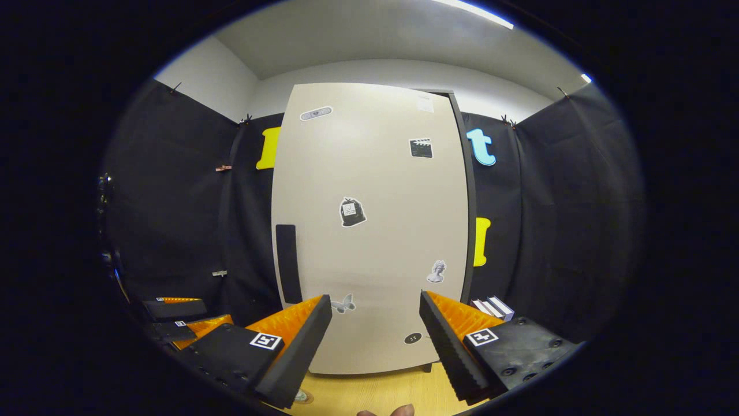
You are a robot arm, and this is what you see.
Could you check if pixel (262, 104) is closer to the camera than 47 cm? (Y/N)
N.
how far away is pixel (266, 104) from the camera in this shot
85.4 cm.
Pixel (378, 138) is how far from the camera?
29.6 cm.
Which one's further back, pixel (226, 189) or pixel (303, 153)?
Pixel (226, 189).
